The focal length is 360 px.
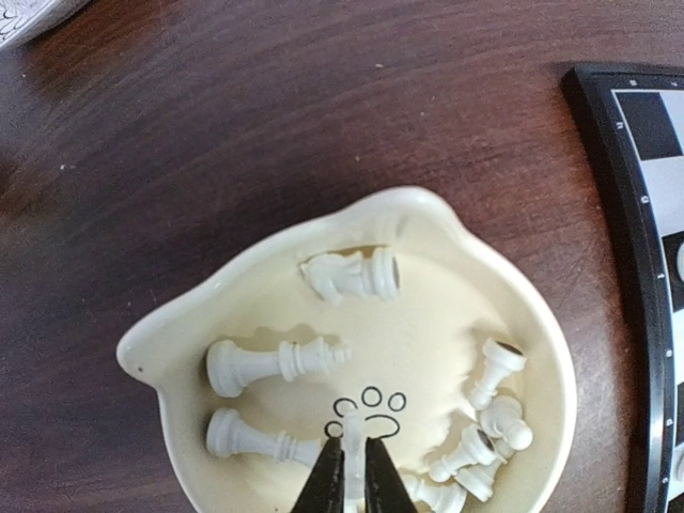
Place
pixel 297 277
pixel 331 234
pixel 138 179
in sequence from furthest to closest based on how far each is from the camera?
pixel 138 179, pixel 297 277, pixel 331 234

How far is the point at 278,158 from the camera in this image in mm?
137

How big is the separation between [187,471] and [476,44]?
0.20 metres

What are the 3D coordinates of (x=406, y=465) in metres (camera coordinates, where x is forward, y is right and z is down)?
(0.115, 0.020, 0.071)

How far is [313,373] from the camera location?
11.8 cm

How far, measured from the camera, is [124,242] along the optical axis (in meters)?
0.14

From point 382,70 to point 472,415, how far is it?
14.0 cm

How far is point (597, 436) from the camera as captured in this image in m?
0.12

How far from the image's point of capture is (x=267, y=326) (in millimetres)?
121

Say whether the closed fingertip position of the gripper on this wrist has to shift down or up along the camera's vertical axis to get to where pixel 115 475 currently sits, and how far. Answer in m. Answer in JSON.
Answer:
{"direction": "down", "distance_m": 0.053}

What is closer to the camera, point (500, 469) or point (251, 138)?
point (500, 469)

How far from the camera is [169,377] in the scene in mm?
93

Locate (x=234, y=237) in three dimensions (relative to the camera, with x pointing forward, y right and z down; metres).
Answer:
(0.136, -0.046, -0.011)

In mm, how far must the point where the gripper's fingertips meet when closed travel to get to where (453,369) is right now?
45

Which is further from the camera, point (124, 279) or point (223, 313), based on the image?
point (124, 279)

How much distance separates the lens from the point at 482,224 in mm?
129

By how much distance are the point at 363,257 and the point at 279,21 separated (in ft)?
0.40

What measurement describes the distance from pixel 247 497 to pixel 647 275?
0.17 metres

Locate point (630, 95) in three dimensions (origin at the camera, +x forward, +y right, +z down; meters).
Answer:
(0.111, 0.120, -0.074)

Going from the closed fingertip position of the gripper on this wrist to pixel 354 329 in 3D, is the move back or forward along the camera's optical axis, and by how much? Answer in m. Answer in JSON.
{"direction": "forward", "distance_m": 0.026}

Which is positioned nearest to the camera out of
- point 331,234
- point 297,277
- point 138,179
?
point 331,234

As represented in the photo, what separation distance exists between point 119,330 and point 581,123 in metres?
0.22

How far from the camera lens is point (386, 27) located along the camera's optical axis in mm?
137

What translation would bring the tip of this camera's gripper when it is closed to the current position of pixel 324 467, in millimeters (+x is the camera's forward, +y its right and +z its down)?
(-18, -8, -6)

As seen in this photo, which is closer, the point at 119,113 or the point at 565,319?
the point at 565,319

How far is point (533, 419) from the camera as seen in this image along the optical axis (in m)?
0.10

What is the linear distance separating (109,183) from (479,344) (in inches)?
6.89
